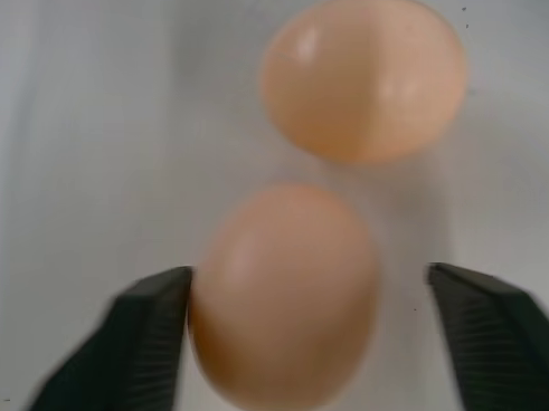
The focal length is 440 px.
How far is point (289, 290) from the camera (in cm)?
8.1
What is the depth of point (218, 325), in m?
0.085
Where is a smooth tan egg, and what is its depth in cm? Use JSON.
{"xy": [283, 294], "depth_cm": 8.1}
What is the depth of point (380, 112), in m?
0.102
